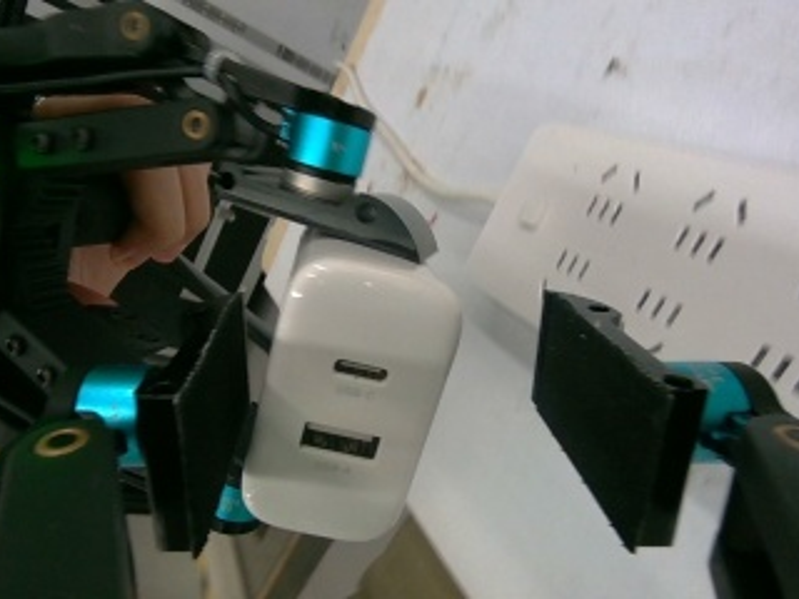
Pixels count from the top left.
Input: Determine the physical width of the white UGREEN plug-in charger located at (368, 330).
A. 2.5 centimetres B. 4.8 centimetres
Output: A. 2.5 centimetres
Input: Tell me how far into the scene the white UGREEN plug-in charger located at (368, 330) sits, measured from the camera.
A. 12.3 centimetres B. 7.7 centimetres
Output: B. 7.7 centimetres
